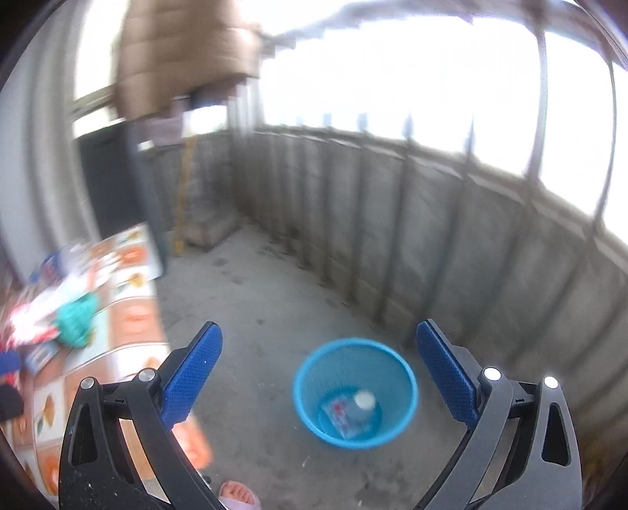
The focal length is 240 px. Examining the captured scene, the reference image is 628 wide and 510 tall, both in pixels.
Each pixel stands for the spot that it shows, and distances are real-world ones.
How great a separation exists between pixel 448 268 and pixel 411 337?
0.284 meters

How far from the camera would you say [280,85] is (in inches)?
29.82

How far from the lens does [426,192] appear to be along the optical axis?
1.576 ft

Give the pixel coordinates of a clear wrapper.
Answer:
[340, 414]

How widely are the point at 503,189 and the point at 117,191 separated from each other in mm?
1281

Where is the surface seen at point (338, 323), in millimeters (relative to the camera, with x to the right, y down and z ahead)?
(78, 219, 804)

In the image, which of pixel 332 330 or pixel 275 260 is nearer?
pixel 332 330

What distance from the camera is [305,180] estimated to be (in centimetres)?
87.0

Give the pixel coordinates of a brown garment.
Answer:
(177,51)

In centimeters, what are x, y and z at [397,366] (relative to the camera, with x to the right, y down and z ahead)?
(16.7, 22.3, 44.5)

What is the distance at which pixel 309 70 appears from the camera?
60.2 cm

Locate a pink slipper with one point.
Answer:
(245,505)

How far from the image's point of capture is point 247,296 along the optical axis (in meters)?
0.929

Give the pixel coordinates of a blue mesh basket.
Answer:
(404, 396)

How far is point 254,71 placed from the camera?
61.2 cm

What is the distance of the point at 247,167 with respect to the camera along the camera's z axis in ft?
4.283

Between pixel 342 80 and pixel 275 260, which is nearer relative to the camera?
pixel 342 80

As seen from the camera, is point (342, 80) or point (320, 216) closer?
point (342, 80)

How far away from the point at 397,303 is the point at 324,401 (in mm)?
350

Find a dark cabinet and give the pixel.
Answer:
(106, 177)

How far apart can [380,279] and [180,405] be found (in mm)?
699

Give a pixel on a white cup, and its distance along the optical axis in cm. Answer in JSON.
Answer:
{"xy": [364, 401], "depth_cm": 48.4}

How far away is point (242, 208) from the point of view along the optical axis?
1583 mm
